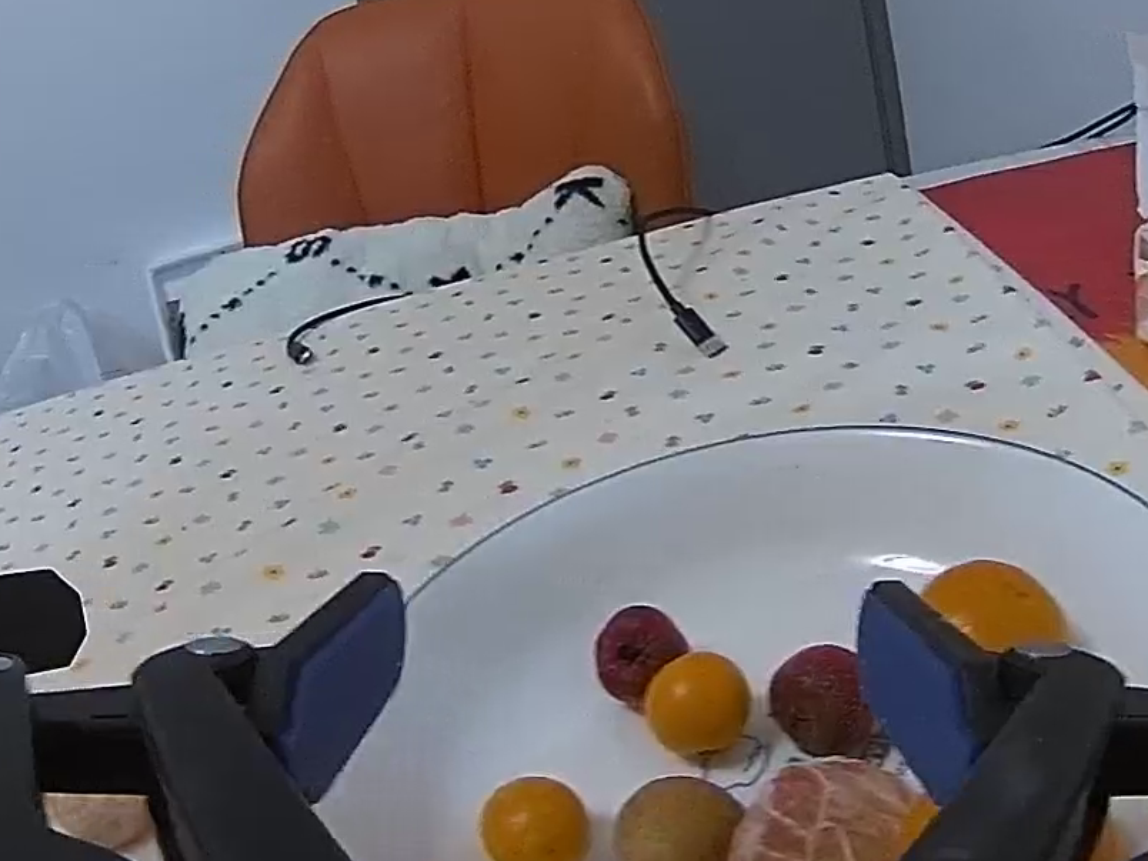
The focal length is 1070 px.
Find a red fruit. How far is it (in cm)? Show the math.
Position in the image: (638, 638)
Opposite edges: (604, 687), (666, 614)
Size in the image = √((666 − 604)² + (687 − 614)²) = 96 px
Physical size ≈ 2.4 cm
Distance = focal length × physical size / size in the image = 1070 × 2.4 / 96 = 26.8 cm
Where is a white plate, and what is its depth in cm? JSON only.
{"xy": [757, 543], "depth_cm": 29.6}
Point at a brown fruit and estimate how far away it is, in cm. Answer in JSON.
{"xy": [670, 833], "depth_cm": 20.2}
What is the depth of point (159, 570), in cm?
39.3
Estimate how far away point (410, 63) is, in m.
1.057
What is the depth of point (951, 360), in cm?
40.9
